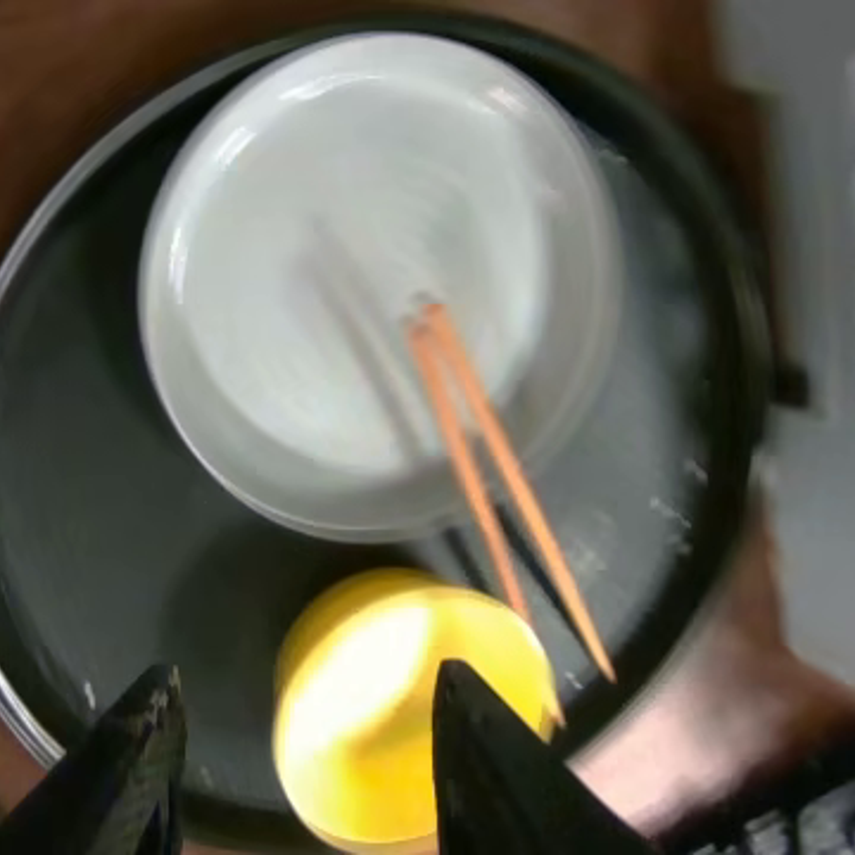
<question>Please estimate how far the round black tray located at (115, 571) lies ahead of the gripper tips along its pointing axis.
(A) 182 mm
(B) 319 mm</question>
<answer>A</answer>
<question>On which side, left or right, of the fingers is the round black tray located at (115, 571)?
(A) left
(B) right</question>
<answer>A</answer>
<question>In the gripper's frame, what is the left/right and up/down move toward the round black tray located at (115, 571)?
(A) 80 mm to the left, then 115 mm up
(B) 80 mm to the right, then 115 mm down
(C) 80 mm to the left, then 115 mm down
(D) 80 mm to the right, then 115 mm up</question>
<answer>C</answer>
